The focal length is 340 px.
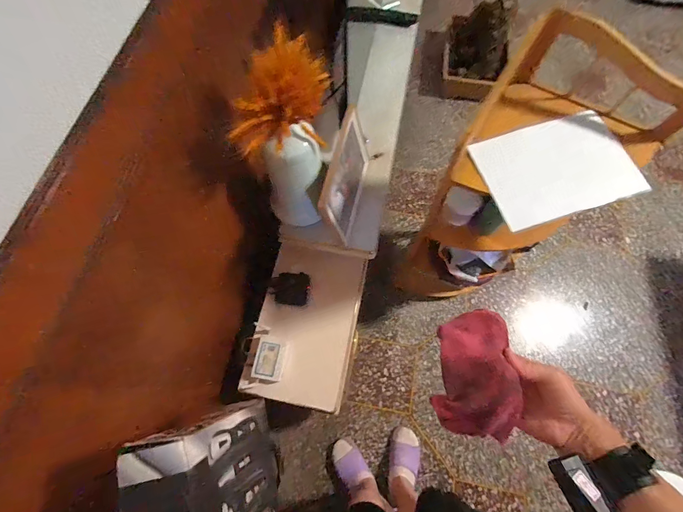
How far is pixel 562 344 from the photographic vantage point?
1431 mm

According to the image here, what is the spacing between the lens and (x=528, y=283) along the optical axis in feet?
5.009

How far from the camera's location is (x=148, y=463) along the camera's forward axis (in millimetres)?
418

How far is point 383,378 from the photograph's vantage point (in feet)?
4.531

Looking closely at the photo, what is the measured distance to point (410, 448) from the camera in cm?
124.7

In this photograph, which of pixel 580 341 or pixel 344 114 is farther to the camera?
pixel 580 341

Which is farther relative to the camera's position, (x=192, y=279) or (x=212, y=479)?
(x=192, y=279)

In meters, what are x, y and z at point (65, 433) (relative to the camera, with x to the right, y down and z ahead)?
(-0.534, 0.343, 0.647)

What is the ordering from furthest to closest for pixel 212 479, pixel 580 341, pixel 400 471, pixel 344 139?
pixel 580 341 → pixel 400 471 → pixel 344 139 → pixel 212 479

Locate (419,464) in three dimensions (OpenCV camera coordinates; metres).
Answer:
(0.286, 0.766, 1.233)

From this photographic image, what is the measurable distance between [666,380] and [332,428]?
1.381 m

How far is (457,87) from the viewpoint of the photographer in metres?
1.894

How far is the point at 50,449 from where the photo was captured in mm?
604

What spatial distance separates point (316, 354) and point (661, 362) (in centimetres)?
145.1

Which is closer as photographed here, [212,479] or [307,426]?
[212,479]

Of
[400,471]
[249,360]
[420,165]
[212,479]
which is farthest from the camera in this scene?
[420,165]

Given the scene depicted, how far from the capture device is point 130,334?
0.831 m

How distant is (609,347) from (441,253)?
965mm

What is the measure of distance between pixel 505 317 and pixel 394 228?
635 millimetres

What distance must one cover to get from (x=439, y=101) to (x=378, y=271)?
104.7 cm

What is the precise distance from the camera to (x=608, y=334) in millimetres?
1432

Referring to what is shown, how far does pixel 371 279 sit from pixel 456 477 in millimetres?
807

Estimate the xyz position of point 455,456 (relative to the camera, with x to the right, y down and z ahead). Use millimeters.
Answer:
(427, 751, 1253)
